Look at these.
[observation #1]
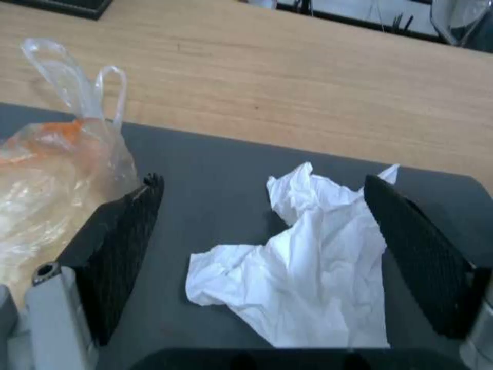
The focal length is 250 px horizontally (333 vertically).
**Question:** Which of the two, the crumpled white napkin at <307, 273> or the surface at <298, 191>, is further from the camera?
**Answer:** surface at <298, 191>

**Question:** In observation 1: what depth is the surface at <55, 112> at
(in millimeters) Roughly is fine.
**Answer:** 192

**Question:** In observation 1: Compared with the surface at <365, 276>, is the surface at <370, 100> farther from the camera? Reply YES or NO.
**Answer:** YES

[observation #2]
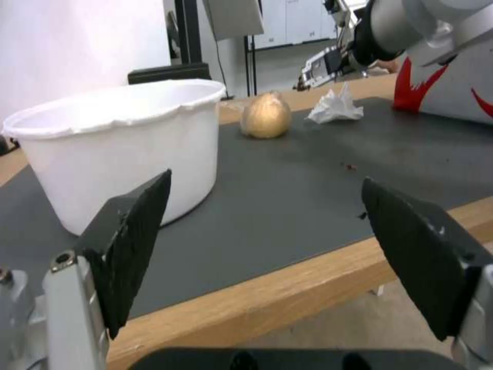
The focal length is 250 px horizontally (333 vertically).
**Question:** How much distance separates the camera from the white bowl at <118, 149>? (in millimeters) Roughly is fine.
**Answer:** 210

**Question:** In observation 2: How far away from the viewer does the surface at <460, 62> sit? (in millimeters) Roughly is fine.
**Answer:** 399

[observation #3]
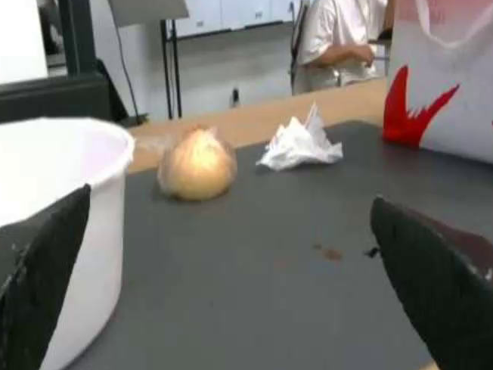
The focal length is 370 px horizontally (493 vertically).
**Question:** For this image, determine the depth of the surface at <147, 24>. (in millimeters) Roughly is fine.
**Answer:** 2904

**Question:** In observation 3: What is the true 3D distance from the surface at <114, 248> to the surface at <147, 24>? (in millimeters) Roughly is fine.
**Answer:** 2926

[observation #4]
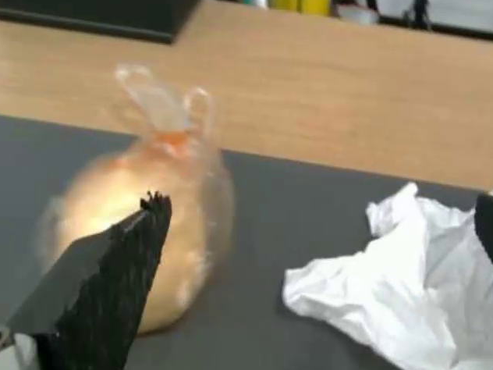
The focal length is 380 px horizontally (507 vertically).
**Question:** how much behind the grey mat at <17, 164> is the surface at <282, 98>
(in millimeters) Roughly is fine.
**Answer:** 73

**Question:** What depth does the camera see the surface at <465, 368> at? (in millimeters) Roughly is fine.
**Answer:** 169

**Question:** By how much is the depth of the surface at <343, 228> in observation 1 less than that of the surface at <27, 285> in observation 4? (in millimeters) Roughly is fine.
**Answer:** 63

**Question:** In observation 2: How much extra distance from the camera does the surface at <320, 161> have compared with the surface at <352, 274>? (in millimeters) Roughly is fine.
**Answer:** 162

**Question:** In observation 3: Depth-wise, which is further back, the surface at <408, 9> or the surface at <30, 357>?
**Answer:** surface at <408, 9>

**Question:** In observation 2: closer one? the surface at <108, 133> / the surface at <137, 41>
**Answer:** surface at <108, 133>

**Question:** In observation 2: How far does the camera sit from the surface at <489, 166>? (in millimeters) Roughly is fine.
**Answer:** 300

